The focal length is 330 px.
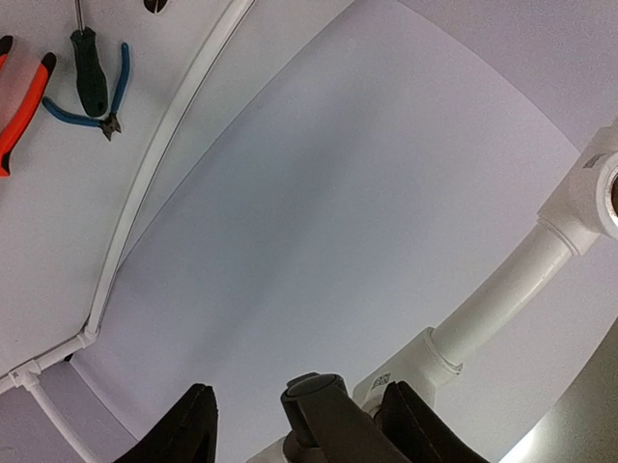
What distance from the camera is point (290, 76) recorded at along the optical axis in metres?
0.60

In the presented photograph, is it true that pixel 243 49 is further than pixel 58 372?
No

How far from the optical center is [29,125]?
0.785 ft

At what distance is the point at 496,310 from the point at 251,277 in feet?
1.64

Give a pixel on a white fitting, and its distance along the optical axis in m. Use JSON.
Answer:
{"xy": [406, 371], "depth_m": 0.163}

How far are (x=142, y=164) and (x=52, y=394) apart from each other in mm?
575

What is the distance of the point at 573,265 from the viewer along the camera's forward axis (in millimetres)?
531

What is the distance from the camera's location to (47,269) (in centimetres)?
40.0

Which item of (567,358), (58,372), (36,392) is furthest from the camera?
(58,372)

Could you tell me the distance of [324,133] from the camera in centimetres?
59.4

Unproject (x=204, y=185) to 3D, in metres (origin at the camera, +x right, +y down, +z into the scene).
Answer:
(-0.189, -0.090, 0.618)

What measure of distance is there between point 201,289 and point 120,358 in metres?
0.28

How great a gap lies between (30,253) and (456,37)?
849mm

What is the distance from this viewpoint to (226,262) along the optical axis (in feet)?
2.00

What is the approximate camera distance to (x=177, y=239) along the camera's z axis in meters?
0.62

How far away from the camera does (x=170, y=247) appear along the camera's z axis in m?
0.62

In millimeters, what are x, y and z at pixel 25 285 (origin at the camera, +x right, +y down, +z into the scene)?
(-410, 80, 369)

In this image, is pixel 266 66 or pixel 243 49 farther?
pixel 266 66

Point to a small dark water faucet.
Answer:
[319,410]
